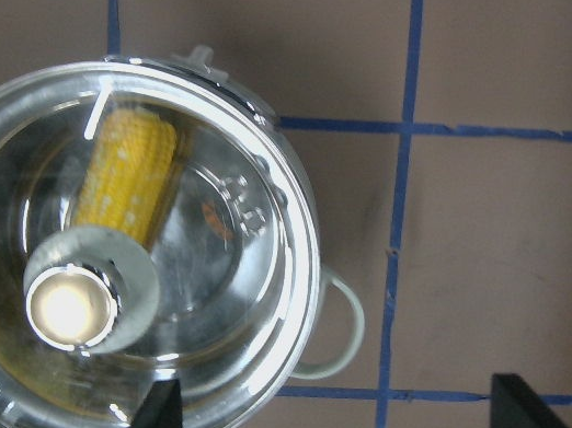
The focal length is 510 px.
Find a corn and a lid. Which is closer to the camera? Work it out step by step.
Corn: pixel (123, 176), depth: about 32.3 cm
Lid: pixel (228, 270), depth: about 38.9 cm
Compare the depths: 32.3 < 38.9
Answer: corn
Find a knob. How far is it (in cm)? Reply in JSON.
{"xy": [67, 308], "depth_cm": 23.2}
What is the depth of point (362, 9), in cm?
40.5
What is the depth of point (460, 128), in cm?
42.0
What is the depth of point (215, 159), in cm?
36.6
